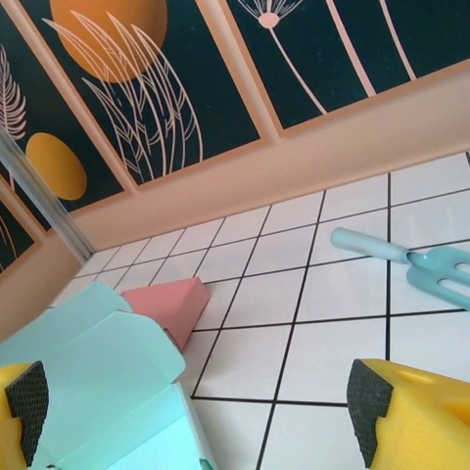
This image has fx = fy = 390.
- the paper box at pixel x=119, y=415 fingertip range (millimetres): 337
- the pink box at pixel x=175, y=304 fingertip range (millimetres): 426
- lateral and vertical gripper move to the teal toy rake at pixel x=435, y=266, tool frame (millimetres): right 249, down 127
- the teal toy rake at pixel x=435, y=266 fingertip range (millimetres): 389
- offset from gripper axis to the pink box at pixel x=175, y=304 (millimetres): left 19, down 235
